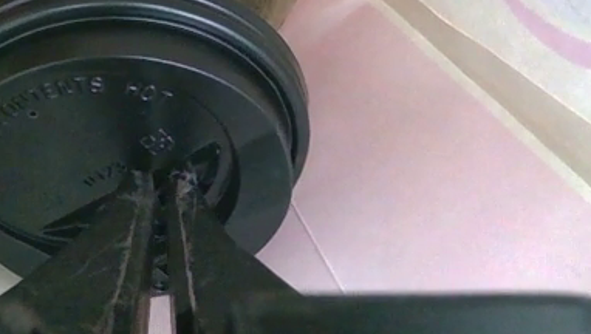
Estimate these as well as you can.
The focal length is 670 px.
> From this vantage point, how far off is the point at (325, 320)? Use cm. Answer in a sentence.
The range from the camera to the point at (325, 320) is 3.7 centimetres.
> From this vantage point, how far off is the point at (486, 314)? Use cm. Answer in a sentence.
The range from the camera to the point at (486, 314) is 3.7 centimetres.
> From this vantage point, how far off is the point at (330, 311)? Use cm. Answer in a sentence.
The range from the camera to the point at (330, 311) is 3.6 centimetres.
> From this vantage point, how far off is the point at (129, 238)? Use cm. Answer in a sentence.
The range from the camera to the point at (129, 238) is 10.3 centimetres.
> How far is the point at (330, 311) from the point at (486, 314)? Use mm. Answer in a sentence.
The point at (330, 311) and the point at (486, 314) are 8 millimetres apart.
